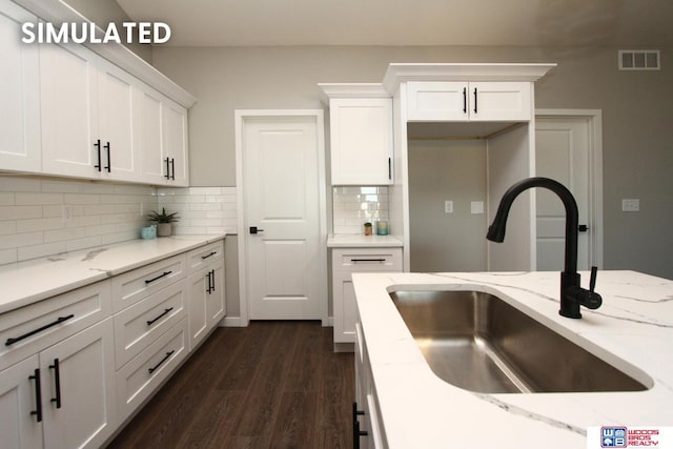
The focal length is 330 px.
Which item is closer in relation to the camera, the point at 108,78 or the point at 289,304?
the point at 108,78

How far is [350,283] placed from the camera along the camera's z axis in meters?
2.55

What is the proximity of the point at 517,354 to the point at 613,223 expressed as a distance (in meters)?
3.21

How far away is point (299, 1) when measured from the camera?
257 cm

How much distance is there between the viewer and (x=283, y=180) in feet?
10.8

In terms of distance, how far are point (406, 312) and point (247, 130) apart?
271 centimetres

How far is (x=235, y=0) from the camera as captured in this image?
255 centimetres

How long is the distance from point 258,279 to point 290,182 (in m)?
1.02

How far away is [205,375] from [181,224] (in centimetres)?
152

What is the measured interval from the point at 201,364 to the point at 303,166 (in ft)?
6.34

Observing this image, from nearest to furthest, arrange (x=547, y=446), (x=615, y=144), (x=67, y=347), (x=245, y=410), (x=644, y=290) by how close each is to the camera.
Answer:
(x=547, y=446) < (x=644, y=290) < (x=67, y=347) < (x=245, y=410) < (x=615, y=144)

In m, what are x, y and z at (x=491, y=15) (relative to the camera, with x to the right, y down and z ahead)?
(1.31, -1.76, 2.78)

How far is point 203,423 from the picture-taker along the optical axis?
71.5 inches

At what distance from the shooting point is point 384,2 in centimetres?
261

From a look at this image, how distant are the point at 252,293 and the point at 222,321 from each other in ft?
1.28

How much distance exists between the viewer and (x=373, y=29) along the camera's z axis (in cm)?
292

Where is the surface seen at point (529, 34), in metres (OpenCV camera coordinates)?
(1.77, -1.75, 3.03)

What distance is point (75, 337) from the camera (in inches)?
52.7

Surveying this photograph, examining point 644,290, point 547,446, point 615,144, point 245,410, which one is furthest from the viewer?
point 615,144

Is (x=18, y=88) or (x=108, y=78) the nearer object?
(x=18, y=88)

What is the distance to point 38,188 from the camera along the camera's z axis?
1.87 m

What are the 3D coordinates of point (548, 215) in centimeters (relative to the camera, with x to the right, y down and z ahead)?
(209, -9, 326)

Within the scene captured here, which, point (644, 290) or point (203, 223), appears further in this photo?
point (203, 223)
